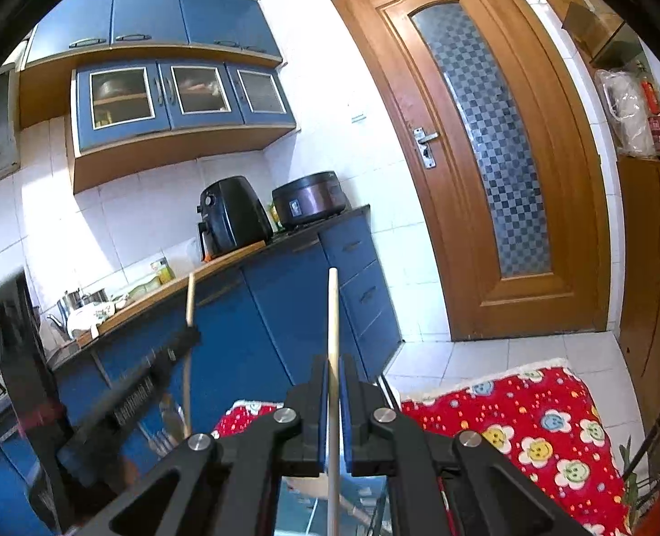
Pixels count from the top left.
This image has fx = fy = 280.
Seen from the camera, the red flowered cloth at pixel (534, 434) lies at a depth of 19.7 cm.
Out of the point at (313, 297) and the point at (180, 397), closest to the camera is the point at (180, 397).
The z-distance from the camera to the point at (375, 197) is 131.4 cm.
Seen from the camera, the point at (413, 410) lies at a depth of 30.8 cm.
